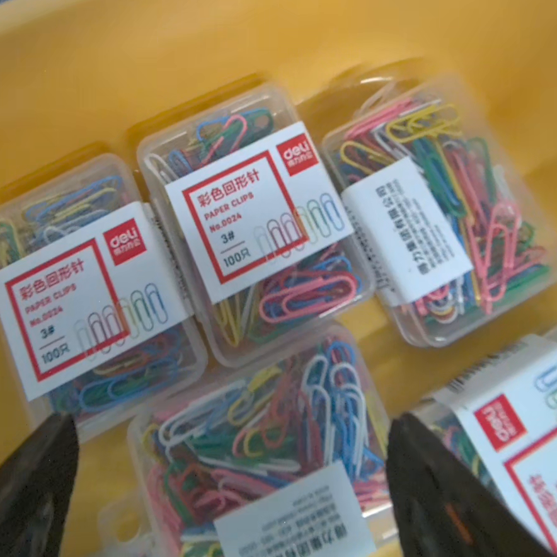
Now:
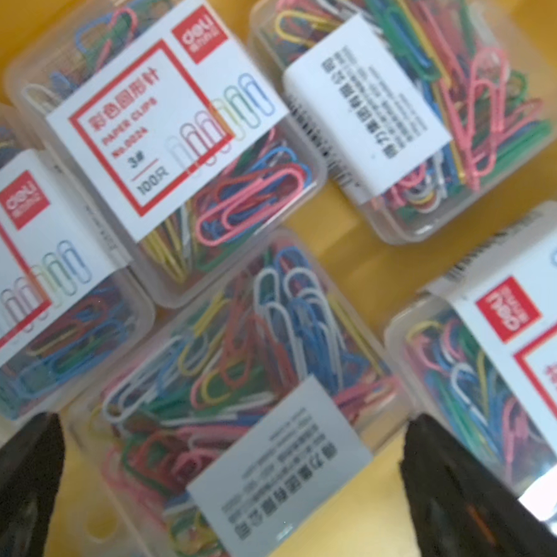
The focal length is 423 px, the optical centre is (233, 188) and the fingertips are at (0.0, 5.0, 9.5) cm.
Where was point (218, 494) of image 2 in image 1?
[238, 537]
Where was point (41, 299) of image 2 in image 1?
[122, 328]
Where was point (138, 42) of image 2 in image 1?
[249, 148]
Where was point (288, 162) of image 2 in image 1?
[345, 270]
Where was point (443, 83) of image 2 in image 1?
[468, 220]
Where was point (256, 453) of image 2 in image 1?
[278, 512]
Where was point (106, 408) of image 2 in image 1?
[162, 431]
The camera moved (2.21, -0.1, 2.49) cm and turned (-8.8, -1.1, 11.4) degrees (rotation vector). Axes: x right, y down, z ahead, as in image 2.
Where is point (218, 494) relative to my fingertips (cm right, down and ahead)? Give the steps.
Same point in image 1: (238, 537)
Lens distortion: small
With the camera's turn undone = (238, 537) rotated by (8.8, 1.1, -11.4) degrees = (301, 433)
Parallax in x = 301 - 218 = 83 px
Pixels from centre = 301 - 233 = 68 px
Depth = (focal length * move right - pixels from centre * move ahead) / parallax = (423 * 2.21 - 68 * 2.49) / 83 = (934.83 - 169.32) / 83 = 765.51 / 83 = 9.2 cm
Right of the camera ≈ -0.3 cm
Down from the camera ≈ 6.3 cm
From the fingertips = (right, down, depth) - fingertips = (-0.3, 6.3, 9.2) - (0.0, 5.0, 9.5) = (-0.3, 1.3, -0.3) cm
If I closed now, would that point be between the fingertips? yes
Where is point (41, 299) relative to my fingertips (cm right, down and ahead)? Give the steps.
Same point in image 1: (122, 328)
Lens distortion: small
With the camera's turn undone = (122, 328) rotated by (8.8, 1.1, -11.4) degrees = (157, 276)
Parallax in x = 157 - 41 = 116 px
Pixels from centre = 157 - 233 = -76 px
Depth = (focal length * move right - pixels from centre * move ahead) / parallax = (423 * 2.21 - (-76) * 2.49) / 116 = (934.83 - (-189.24)) / 116 = 1124.07 / 116 = 9.7 cm
Right of the camera = (x - centre x) * depth / focal length = (41 - 233) * 9.7 / 423 = -4.4 cm
Down from the camera = (y - centre y) * depth / focal length = (299 - 188) * 9.7 / 423 = 2.5 cm
From the fingertips = (right, down, depth) - fingertips = (-4.4, 2.5, 9.7) - (0.0, 5.0, 9.5) = (-4.4, -2.5, 0.2) cm
If I closed now, would that point be between the fingertips? no
